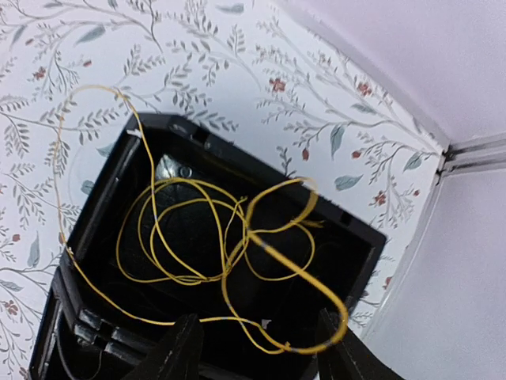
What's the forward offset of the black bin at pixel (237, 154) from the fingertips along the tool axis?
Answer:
72 mm.
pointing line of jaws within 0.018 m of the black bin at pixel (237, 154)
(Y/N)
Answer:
N.
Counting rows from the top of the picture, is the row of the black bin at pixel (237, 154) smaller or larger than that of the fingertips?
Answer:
Smaller.
